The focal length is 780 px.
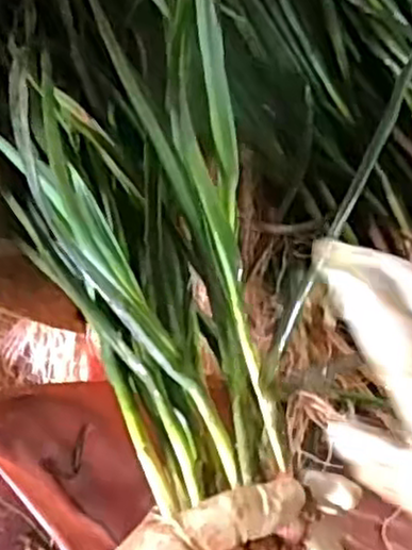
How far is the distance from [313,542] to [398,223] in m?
0.226

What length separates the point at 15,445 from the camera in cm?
37.8

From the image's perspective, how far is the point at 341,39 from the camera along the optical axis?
1.595 feet

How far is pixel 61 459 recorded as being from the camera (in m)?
0.384

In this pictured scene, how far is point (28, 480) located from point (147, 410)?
0.068 metres

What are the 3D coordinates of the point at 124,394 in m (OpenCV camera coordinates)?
(-0.038, 0.055, 0.360)

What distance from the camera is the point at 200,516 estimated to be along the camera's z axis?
0.984 ft

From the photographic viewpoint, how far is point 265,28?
0.501m

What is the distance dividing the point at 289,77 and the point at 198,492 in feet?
0.902

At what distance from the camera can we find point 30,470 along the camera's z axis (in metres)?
0.371

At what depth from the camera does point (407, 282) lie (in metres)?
0.303

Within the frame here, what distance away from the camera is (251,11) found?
0.505 meters

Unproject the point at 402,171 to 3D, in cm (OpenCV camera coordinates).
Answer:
(11.9, -6.2, 48.0)

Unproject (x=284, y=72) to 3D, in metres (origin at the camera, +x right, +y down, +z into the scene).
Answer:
(0.048, -0.122, 0.494)

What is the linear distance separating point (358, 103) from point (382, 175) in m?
0.045

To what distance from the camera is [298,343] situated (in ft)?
1.451
